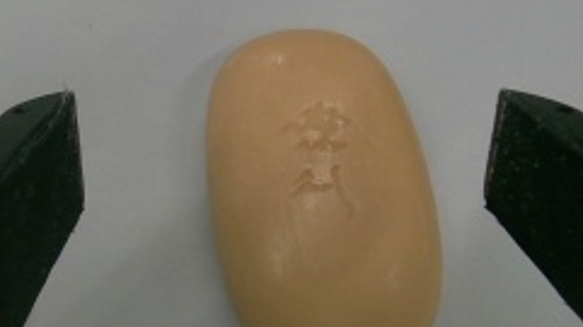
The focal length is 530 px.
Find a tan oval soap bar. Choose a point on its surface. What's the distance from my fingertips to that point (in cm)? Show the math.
Where the fingertips would meet: at (274, 124), depth ≈ 11.4 cm
Tan oval soap bar: at (325, 209), depth ≈ 12.4 cm
Ahead = object depth - fingertip depth = 12.4 - 11.4 = 1.0 cm
Right of the fingertips ≈ 1.3 cm
Down from the fingertips ≈ 2.1 cm
Straight-line distance = sqrt(ahead^2 + right^2 + down^2) = sqrt(1.0^2 + 1.3^2 + 2.1^2) = 2.7 cm
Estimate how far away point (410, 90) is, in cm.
16.7
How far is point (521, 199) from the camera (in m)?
0.087
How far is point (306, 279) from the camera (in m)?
0.120
